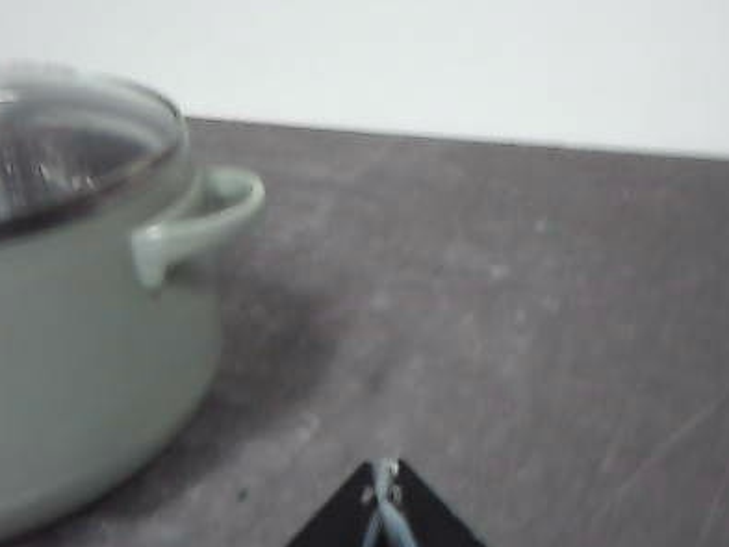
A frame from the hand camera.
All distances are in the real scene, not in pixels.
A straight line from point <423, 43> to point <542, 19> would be 11.1 cm long.
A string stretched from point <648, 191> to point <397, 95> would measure 27.2 cm.
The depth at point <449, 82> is 80.6 cm.
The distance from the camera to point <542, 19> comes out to 75.7 cm.
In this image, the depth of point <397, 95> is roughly 82.7 cm.
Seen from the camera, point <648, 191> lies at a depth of 67.0 cm.
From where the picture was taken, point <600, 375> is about 43.7 cm away.
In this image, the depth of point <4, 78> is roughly 43.8 cm.
